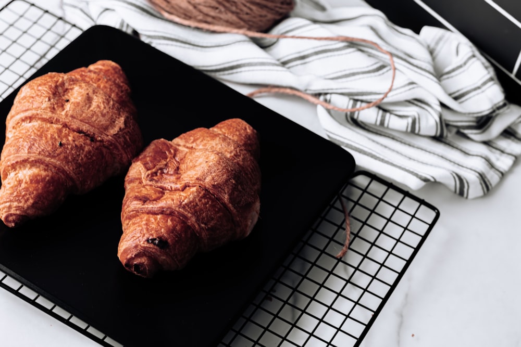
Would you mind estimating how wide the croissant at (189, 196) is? About 9.0 centimeters
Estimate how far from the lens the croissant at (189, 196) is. About 73.8 centimeters
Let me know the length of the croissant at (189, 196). About 13.0 centimeters
